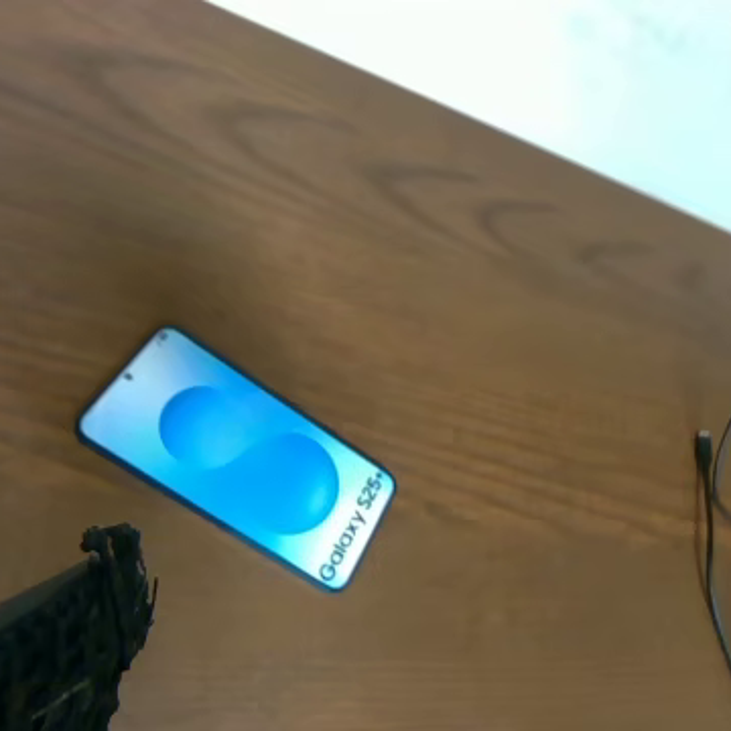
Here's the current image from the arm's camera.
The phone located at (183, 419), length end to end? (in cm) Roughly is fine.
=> Approx. 16 cm.
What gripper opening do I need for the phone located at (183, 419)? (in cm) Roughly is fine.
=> Approx. 7 cm.
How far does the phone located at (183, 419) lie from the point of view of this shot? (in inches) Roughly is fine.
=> Approx. 13 in.
